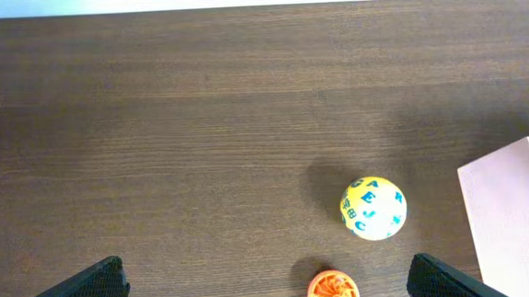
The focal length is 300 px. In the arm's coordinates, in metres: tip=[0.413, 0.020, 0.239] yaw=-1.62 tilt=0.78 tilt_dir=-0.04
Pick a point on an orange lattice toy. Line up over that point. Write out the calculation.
Orange lattice toy: pixel (334, 292)
Where the gripper would land: (273, 267)
Error right in the image ≈ 0.061 m
Error up in the image ≈ -0.024 m
Image right, in the arm's axes = (cos(yaw), sin(yaw)) = (cos(-1.62), sin(-1.62)) = (-0.049, -0.999)
Image up, in the arm's axes = (-sin(yaw), cos(yaw)) = (0.999, -0.049)
Move = error right × image right + error up × image up = 0.061 × (-0.049, -0.999) + (-0.024) × (0.999, -0.049) = (-0.027, -0.060) m
Target = tip + move = (0.413, 0.020) + (-0.027, -0.060) = (0.386, -0.040) m
Length of the move = √((-0.027)² + (-0.060)²) = 0.066 m
Lined up already (within 0.02 m)? 0.066 ≥ 0.02, so no
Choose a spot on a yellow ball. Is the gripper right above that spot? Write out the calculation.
Yellow ball: pixel (373, 206)
Where the gripper would land: (273, 267)
Error right in the image ≈ 0.097 m
Error up in the image ≈ 0.057 m
Image right, in the arm's axes = (cos(yaw), sin(yaw)) = (cos(-1.62), sin(-1.62)) = (-0.049, -0.999)
Image up, in the arm's axes = (-sin(yaw), cos(yaw)) = (0.999, -0.049)
Move = error right × image right + error up × image up = 0.097 × (-0.049, -0.999) + 0.057 × (0.999, -0.049) = (0.052, -0.100) m
Target = tip + move = (0.413, 0.020) + (0.052, -0.100) = (0.465, -0.080) m
Length of the move = √(0.052² + (-0.100)²) = 0.113 m
Lined up (within 0.02 m)? 0.113 ≥ 0.02, so no
